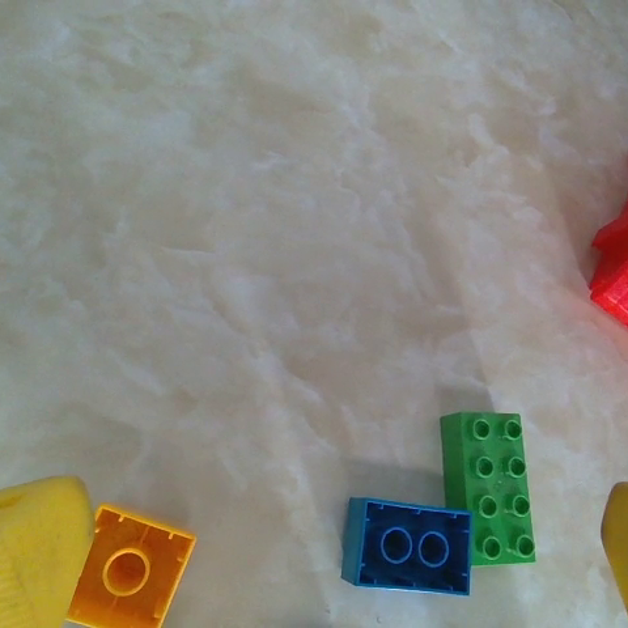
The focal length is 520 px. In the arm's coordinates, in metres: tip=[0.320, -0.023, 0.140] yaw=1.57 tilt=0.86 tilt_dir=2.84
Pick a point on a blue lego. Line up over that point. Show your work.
Blue lego: pixel (407, 544)
Spot straight below the gripper: (239, 506)
Gap right in the image: about 0.064 m
Gap up in the image: about -0.013 m
Image right, in the arm's axes = (cos(yaw), sin(yaw)) = (cos(1.57), sin(1.57)) = (0.001, 1.000)
Image up, in the arm's axes = (-sin(yaw), cos(yaw)) = (-1.000, 0.001)
Move = gap right * image right + gap up * image up = 0.064 * (0.001, 1.000) + (-0.013) * (-1.000, 0.001) = (0.013, 0.064) m
New position = tip + move = (0.320, -0.023) + (0.013, 0.064) = (0.333, 0.041) m
Distance to move = sqrt(0.013^2 + 0.064^2) = 0.065 m
Lined up before the move (within 0.02 m)? 0.065 >= 0.02, so no
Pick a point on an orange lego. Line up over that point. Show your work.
Orange lego: pixel (131, 571)
Spot straight below the gripper: (239, 506)
Gap right in the image: about -0.037 m
Gap up in the image: about -0.019 m
Image right, in the arm's axes = (cos(yaw), sin(yaw)) = (cos(1.57), sin(1.57)) = (0.001, 1.000)
Image up, in the arm's axes = (-sin(yaw), cos(yaw)) = (-1.000, 0.001)
Move = gap right * image right + gap up * image up = -0.037 * (0.001, 1.000) + (-0.019) * (-1.000, 0.001) = (0.019, -0.037) m
New position = tip + move = (0.320, -0.023) + (0.019, -0.037) = (0.339, -0.060) m
Distance to move = sqrt(0.019^2 + (-0.037)^2) = 0.042 m
Lined up before the move (within 0.02 m)? 0.042 >= 0.02, so no
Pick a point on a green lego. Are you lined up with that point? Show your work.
Green lego: pixel (488, 487)
Spot straight below the gripper: (239, 506)
Gap right in the image: about 0.102 m
Gap up in the image: about 0.009 m
Image right, in the arm's axes = (cos(yaw), sin(yaw)) = (cos(1.57), sin(1.57)) = (0.001, 1.000)
Image up, in the arm's axes = (-sin(yaw), cos(yaw)) = (-1.000, 0.001)
Move = gap right * image right + gap up * image up = 0.102 * (0.001, 1.000) + 0.009 * (-1.000, 0.001) = (-0.009, 0.102) m
New position = tip + move = (0.320, -0.023) + (-0.009, 0.102) = (0.311, 0.079) m
Distance to move = sqrt((-0.009)^2 + 0.102^2) = 0.102 m
Lined up (within 0.02 m)? 0.102 >= 0.02, so no
